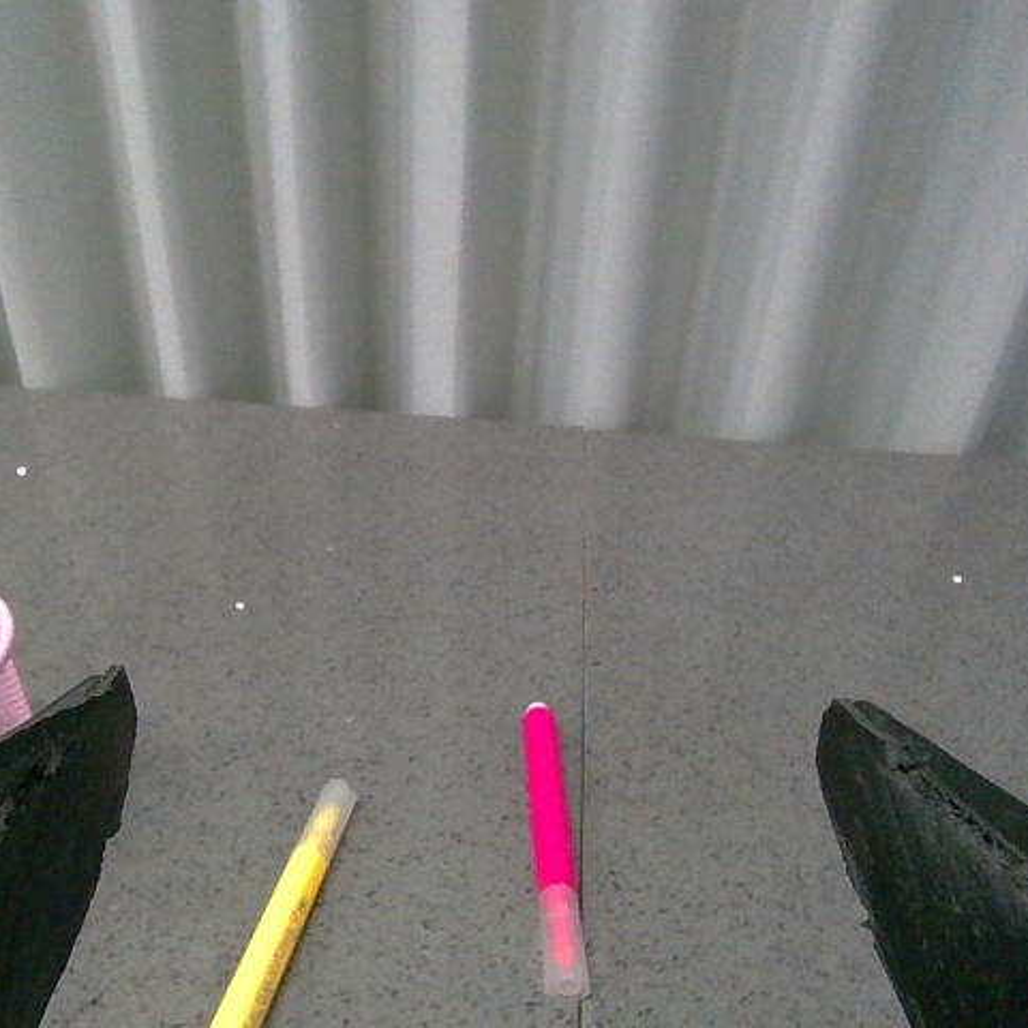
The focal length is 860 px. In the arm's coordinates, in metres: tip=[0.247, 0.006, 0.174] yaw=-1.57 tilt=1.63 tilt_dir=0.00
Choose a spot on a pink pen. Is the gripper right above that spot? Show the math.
Pink pen: at (549, 823)
Spot straight below the gripper: below the image
Gap right in the image ≈ 0.043 m
Gap up in the image ≈ 0.175 m
Image right, in the arm's axes = (cos(yaw), sin(yaw)) = (cos(-1.57), sin(-1.57)) = (0.001, -1.000)
Image up, in the arm's axes = (-sin(yaw), cos(yaw)) = (1.000, 0.001)
Move = gap right · image right + gap up · image up = 0.043 · (0.001, -1.000) + 0.175 · (1.000, 0.001) = (0.175, -0.043) m
Goal = tip + move = (0.247, 0.006) + (0.175, -0.043) = (0.422, -0.037) m
Distance to move = √(0.175² + (-0.043)²) = 0.180 m
Lined up (within 0.02 m)? 0.180 ≥ 0.02, so no
